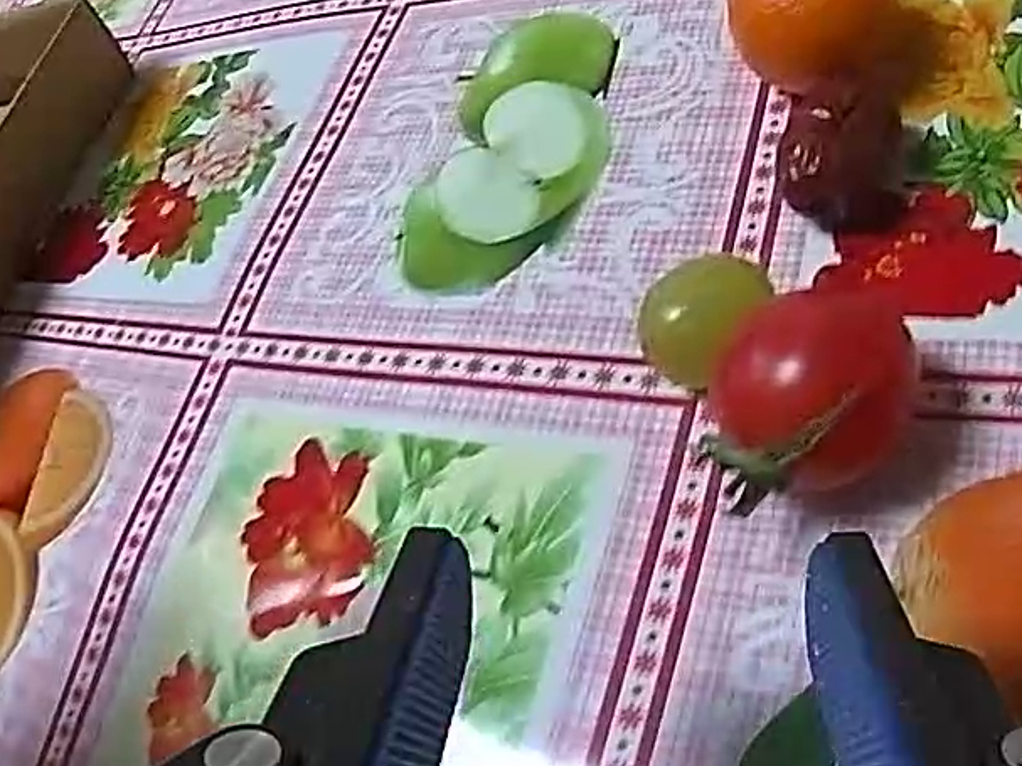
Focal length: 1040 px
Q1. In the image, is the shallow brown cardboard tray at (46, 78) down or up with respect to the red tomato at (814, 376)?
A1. Up

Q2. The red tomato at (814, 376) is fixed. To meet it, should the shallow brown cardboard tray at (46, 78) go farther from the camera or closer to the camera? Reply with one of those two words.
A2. Closer

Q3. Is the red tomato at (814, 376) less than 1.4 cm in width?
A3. No

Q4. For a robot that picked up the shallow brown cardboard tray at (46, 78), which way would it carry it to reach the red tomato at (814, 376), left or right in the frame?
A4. Right

